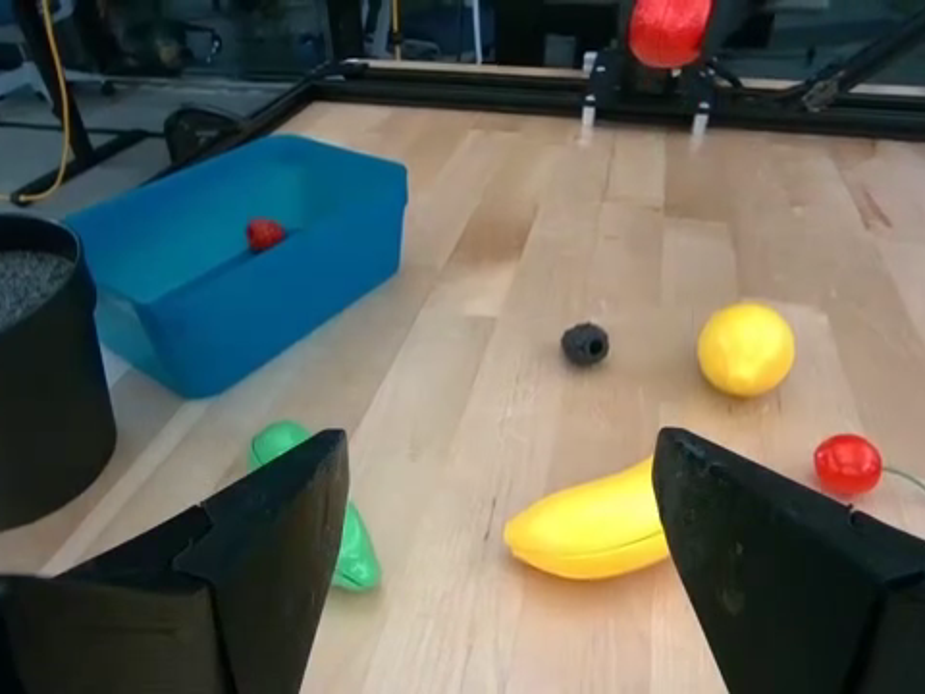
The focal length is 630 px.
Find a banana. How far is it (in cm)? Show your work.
Location: (586, 536)
Endpoints: (574, 488), (607, 576)
Apparent size = √((607 − 574)² + (576 − 488)²) = 94 px
True size ≈ 3.3 cm
Distance from the camera = focal length × true size / apparent size = 630 × 3.3 / 94 = 22.1 cm
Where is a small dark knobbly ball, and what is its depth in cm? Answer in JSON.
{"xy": [586, 344], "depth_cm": 32.3}
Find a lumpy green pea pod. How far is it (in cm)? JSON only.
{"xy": [355, 577], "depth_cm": 22.4}
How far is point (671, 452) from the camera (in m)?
0.10
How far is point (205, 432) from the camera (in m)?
0.30
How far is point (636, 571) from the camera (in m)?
0.24
